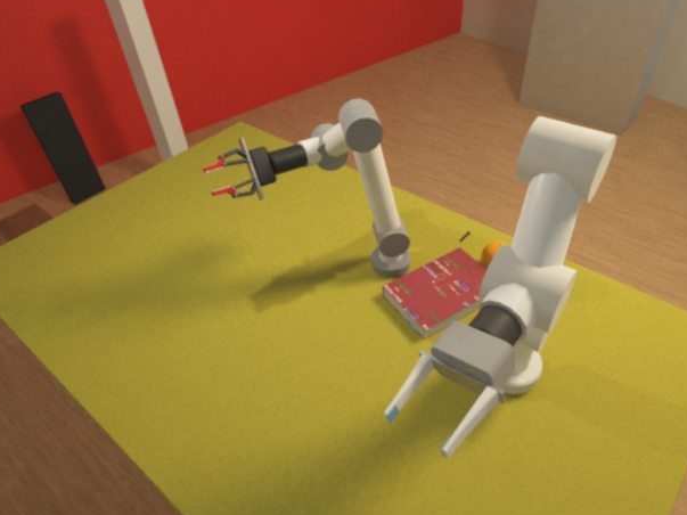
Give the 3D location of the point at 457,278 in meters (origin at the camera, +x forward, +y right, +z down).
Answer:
(1.204, 0.274, 0.050)

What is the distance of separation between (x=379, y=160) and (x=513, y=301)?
1.646 ft

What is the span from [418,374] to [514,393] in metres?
0.454

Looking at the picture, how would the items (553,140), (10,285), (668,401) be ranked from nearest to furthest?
(553,140) < (668,401) < (10,285)

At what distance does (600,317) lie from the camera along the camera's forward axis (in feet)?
3.708

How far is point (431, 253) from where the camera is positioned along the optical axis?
52.10 inches

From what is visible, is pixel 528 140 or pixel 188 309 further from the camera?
pixel 188 309

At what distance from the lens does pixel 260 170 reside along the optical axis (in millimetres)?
1087

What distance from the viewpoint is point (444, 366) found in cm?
63.7

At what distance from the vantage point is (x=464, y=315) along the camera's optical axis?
1156 mm

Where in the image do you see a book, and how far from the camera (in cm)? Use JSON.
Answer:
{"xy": [438, 292], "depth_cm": 117.6}

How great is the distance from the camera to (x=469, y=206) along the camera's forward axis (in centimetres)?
280.8

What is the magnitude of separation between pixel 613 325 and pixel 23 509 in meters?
1.933

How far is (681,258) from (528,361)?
1931 mm

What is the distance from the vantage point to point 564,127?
677mm

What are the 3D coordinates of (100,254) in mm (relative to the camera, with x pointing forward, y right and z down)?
(1407, -657, -8)

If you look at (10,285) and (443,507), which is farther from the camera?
(10,285)

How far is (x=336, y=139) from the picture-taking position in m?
1.068
